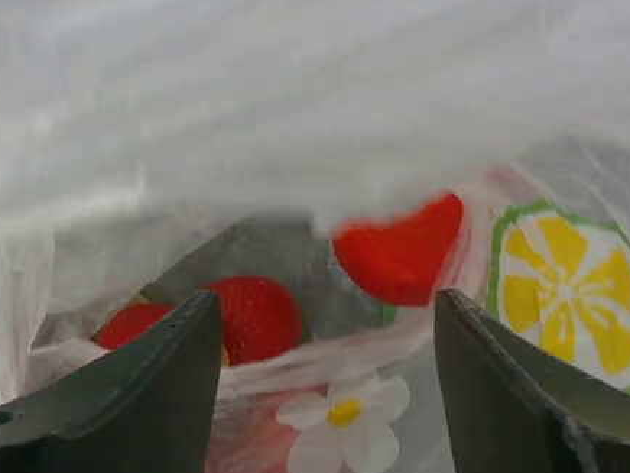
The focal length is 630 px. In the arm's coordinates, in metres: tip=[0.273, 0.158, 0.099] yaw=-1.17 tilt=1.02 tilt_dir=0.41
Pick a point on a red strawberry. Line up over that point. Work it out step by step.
Red strawberry: at (389, 253)
Going straight down, the gripper lands at: (332, 307)
Offset right in the image ~ 0.019 m
Offset up in the image ~ 0.018 m
Image right, in the arm's axes = (cos(yaw), sin(yaw)) = (cos(-1.17), sin(-1.17)) = (0.390, -0.921)
Image up, in the arm's axes = (-sin(yaw), cos(yaw)) = (0.921, 0.390)
Move = offset right * image right + offset up * image up = 0.019 * (0.390, -0.921) + 0.018 * (0.921, 0.390) = (0.024, -0.010) m
Target = tip + move = (0.273, 0.158) + (0.024, -0.010) = (0.297, 0.148) m
Length of the move = sqrt(0.024**2 + (-0.010)**2) = 0.026 m
Lined up before the move (within 0.02 m)? 0.026 >= 0.02, so no
